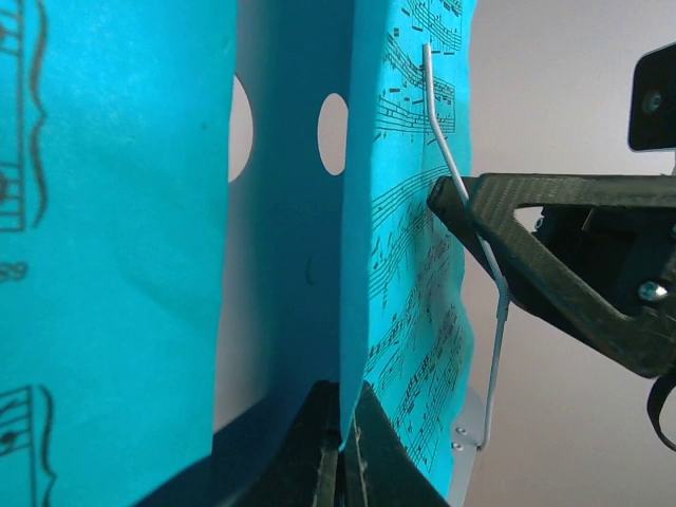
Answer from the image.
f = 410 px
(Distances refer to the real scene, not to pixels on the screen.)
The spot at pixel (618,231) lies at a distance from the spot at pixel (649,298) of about 3.5 centimeters.
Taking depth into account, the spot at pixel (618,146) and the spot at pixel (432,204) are 47.8 centimeters apart.
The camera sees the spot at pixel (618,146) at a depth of 51.5 centimeters.
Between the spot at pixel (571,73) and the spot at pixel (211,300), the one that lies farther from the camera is the spot at pixel (571,73).
